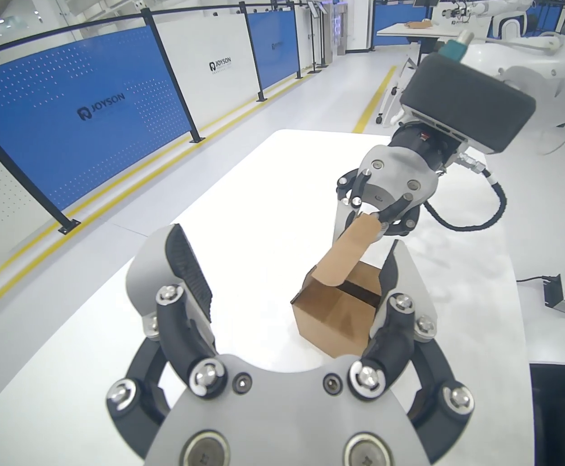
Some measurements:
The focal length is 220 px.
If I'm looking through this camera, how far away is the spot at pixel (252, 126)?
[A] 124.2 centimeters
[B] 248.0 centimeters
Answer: B
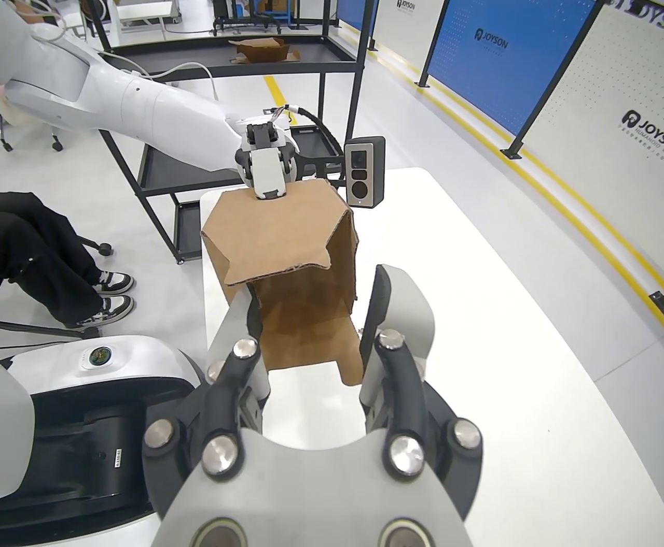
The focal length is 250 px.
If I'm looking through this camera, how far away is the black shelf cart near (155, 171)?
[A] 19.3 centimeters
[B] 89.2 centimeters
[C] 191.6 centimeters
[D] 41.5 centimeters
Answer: B
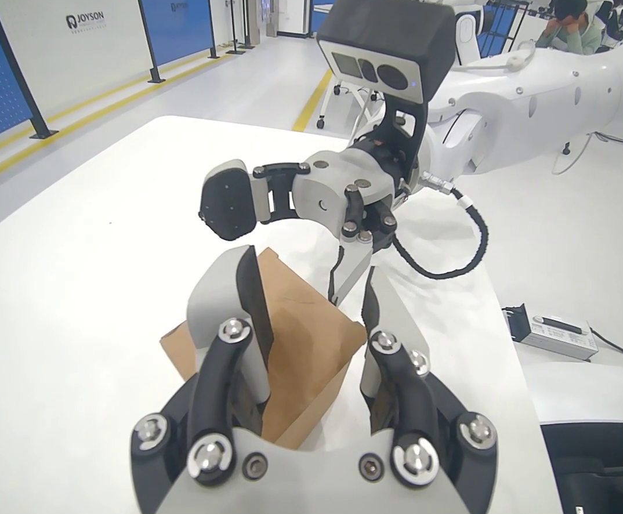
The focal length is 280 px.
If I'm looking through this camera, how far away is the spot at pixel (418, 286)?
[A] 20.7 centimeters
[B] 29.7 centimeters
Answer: B
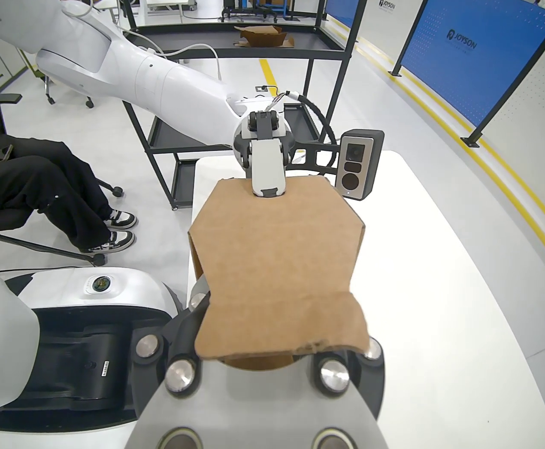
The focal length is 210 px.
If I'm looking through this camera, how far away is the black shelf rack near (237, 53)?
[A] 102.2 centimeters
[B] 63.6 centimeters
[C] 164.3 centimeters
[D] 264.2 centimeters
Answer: B
